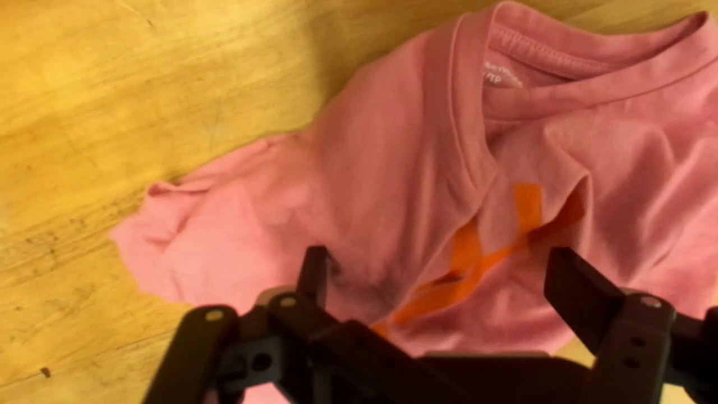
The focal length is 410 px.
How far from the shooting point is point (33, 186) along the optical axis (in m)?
0.192

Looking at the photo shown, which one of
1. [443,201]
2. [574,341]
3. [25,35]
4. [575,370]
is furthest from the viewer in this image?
[574,341]

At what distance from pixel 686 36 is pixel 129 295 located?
0.271 m

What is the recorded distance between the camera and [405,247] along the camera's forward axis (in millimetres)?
152

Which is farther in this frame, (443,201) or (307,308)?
(443,201)

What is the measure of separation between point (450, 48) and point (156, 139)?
0.432 ft

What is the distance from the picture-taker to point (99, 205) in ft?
0.635

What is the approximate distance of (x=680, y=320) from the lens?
0.114 metres

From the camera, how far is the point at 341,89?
0.567 ft

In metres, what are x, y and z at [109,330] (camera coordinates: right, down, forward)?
(-0.131, 0.066, 0.214)

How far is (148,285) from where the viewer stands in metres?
0.187

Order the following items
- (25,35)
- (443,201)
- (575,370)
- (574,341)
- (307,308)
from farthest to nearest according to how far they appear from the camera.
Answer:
1. (574,341)
2. (25,35)
3. (443,201)
4. (307,308)
5. (575,370)

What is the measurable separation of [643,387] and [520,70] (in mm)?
125

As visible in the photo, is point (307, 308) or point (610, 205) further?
point (610, 205)

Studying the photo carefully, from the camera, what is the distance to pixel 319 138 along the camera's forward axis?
171 millimetres

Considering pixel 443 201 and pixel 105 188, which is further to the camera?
pixel 105 188

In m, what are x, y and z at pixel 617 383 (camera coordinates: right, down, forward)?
(0.048, 0.033, 0.076)

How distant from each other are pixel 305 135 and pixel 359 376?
0.117 metres

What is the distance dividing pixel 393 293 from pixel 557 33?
0.386 feet

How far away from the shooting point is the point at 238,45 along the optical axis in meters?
0.171

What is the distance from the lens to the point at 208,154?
18.5 cm

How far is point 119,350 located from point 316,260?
0.482 ft

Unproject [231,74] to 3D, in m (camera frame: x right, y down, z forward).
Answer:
(-0.055, -0.055, 0.175)
